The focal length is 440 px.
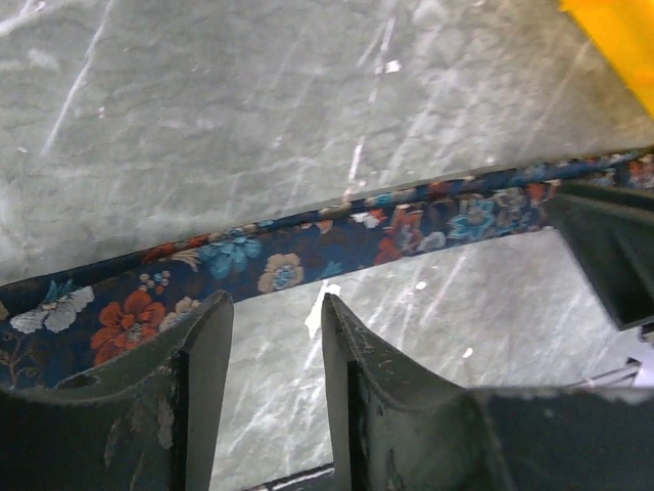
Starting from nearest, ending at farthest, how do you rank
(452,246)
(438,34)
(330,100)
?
(330,100) → (438,34) → (452,246)

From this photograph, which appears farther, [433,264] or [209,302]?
[433,264]

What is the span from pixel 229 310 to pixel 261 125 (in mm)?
90

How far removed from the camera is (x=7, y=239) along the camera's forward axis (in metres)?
0.147

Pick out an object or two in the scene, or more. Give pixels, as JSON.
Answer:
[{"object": "tie", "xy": [290, 261]}]

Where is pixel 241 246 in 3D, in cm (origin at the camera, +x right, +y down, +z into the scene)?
(-3.8, 0.0, 19.2)

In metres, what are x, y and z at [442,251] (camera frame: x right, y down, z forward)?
(0.078, 0.004, 0.304)

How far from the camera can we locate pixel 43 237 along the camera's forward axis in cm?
15.4

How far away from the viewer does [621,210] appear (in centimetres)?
25.0

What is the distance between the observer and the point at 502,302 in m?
0.379

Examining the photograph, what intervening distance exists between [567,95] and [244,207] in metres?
0.267

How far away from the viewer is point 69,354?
0.465 feet

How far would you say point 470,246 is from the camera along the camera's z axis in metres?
0.322

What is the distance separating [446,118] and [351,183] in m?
0.075

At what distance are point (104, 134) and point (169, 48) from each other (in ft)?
0.131

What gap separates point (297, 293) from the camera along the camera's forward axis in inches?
9.37

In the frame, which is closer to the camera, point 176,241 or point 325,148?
point 176,241

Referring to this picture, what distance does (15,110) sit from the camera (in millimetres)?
137
